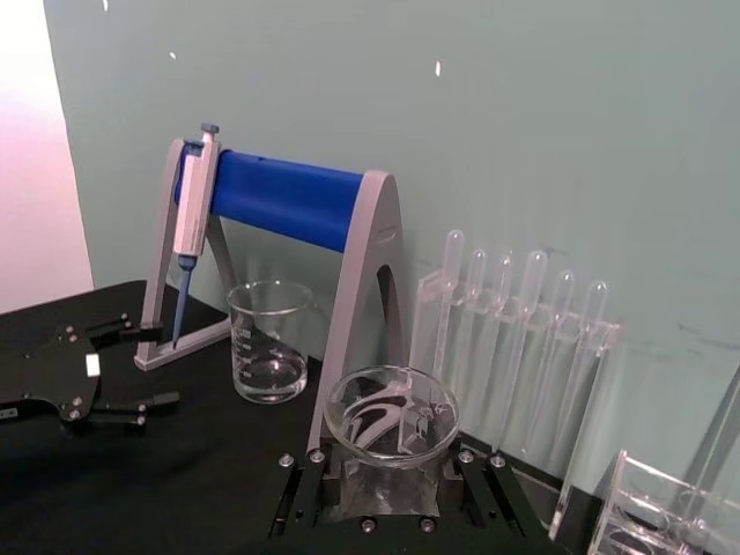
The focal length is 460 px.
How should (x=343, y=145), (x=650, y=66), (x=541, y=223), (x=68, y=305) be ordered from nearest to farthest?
(x=650, y=66), (x=541, y=223), (x=343, y=145), (x=68, y=305)

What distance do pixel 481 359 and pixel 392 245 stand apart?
15.3 cm

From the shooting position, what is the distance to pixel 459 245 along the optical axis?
37.8 centimetres

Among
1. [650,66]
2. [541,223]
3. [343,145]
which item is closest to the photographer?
[650,66]

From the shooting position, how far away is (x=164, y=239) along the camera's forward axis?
514 millimetres

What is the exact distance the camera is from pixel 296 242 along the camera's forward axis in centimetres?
57.6

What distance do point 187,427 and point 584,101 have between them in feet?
1.541

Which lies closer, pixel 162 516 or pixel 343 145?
pixel 162 516

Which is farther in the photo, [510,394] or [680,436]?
[510,394]

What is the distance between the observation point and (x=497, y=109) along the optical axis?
0.384 meters

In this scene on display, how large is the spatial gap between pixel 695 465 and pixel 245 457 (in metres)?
0.387

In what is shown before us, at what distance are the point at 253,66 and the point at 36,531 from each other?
19.94 inches

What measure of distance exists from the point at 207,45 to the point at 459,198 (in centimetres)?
40.2

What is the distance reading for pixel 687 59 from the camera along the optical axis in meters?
0.299

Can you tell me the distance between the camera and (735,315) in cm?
32.0

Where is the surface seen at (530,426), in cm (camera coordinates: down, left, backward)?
(14.4, -15.8, -44.1)

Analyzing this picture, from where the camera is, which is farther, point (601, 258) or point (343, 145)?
point (343, 145)

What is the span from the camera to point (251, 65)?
1.793ft

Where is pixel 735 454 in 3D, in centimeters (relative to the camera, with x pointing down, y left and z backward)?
(13.5, -28.0, -34.3)

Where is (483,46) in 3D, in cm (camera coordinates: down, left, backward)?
(-19.3, -9.7, -37.7)

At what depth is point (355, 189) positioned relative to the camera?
0.386 metres

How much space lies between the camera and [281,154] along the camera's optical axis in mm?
555

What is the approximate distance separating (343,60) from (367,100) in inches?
1.92
